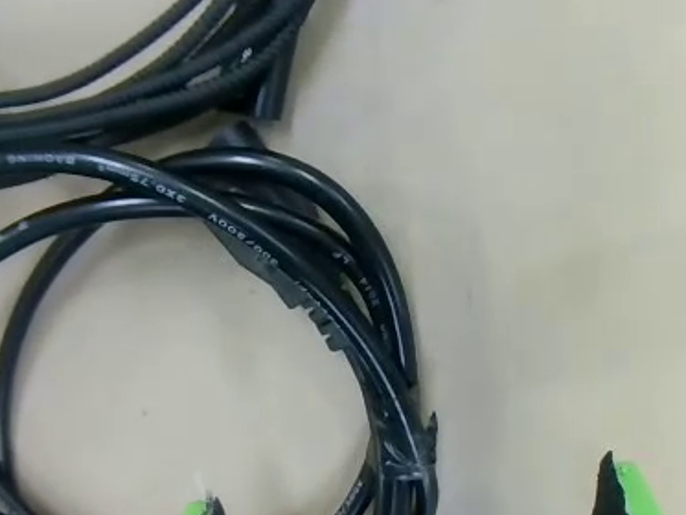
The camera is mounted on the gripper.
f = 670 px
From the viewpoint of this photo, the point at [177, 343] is 18.2 centimeters away.
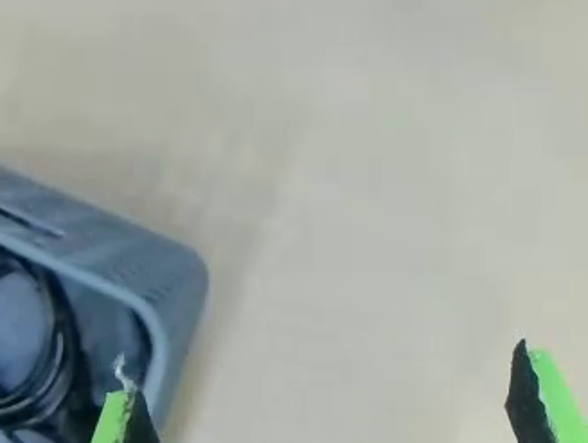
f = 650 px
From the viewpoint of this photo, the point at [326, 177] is 35.2 centimeters away.
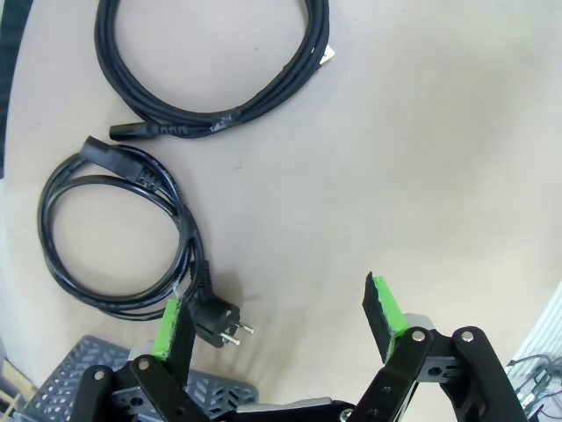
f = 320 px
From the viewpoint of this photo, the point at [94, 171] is 21.8 centimeters away.
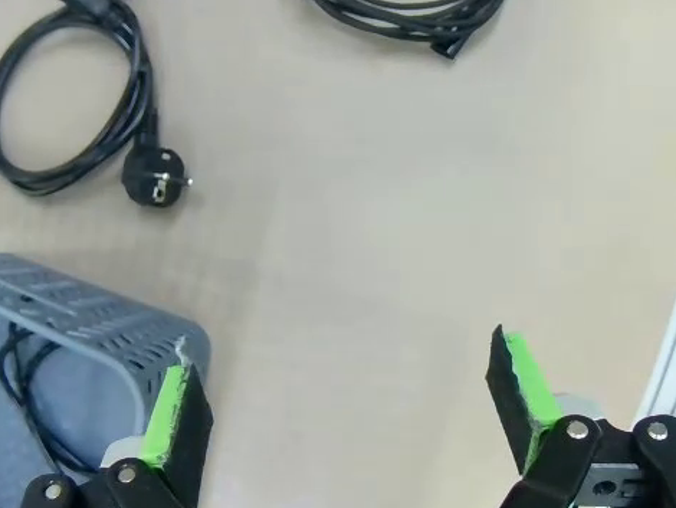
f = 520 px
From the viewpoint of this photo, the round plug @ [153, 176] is 30.4 centimeters away.
